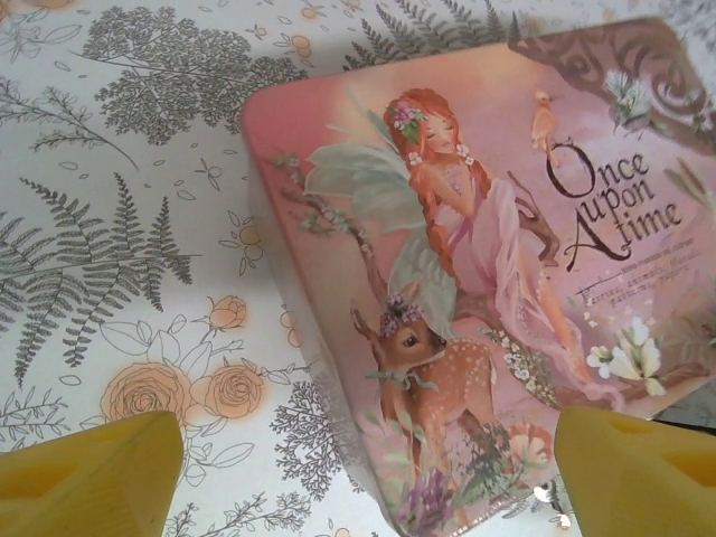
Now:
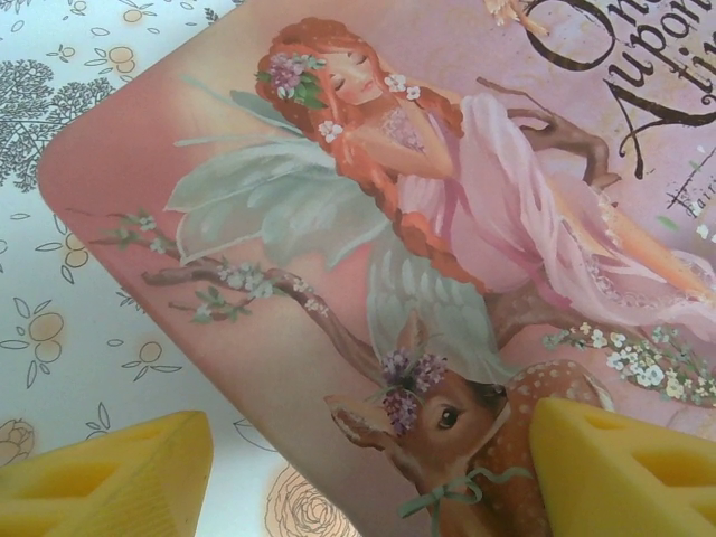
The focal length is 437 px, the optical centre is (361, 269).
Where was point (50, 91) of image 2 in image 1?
[249, 60]
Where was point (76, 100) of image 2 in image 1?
[268, 70]
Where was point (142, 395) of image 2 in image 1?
hidden
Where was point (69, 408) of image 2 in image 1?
[269, 294]
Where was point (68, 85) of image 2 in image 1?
[262, 58]
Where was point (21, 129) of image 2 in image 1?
[228, 85]
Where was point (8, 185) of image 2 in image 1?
[220, 126]
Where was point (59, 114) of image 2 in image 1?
[256, 79]
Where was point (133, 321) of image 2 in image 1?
hidden
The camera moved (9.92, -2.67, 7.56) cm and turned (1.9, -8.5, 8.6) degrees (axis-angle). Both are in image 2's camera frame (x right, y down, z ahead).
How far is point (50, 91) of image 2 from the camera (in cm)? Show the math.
Match in image 1: (249, 60)
Lens distortion: small
With the camera's turn undone = (249, 60) rotated by (-1.9, 8.5, -8.6) degrees = (290, 97)
Parallax in x = 290 - 50 = 240 px
Pixels from centre = 290 - 361 = -71 px
Depth = (focal length × move right - pixels from centre × move ahead) / parallax = (437 × 9.92 - (-71) × 7.56) / 240 = (4335.04 - (-536.76)) / 240 = 4871.8 / 240 = 20.3 cm
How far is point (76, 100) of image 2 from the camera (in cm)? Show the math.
Match in image 1: (268, 70)
Lens distortion: small
With the camera's turn undone = (268, 70) rotated by (-1.9, 8.5, -8.6) degrees = (308, 103)
Parallax in x = 308 - 76 = 232 px
Pixels from centre = 308 - 361 = -53 px
Depth = (focal length × move right - pixels from centre × move ahead) / parallax = (437 × 9.92 - (-53) × 7.56) / 232 = (4335.04 - (-400.68)) / 232 = 4735.72 / 232 = 20.4 cm
